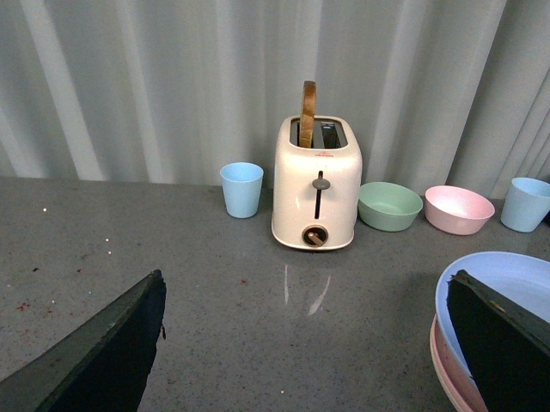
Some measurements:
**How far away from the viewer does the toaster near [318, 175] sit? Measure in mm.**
about 478 mm

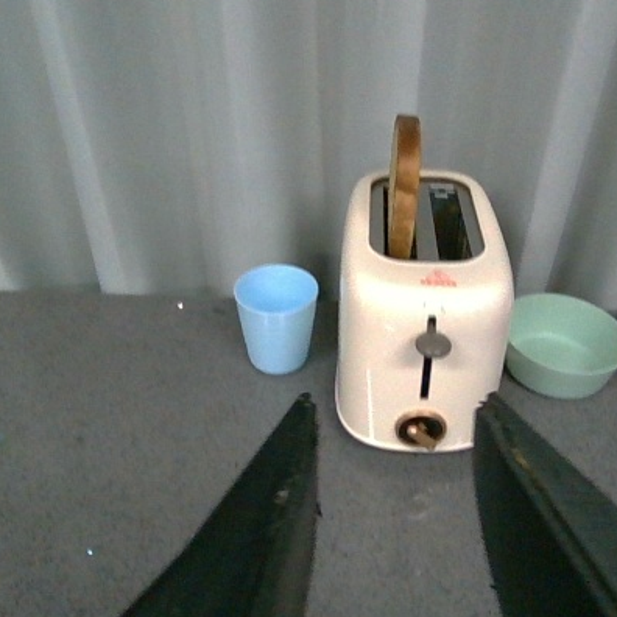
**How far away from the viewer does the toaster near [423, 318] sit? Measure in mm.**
about 434 mm

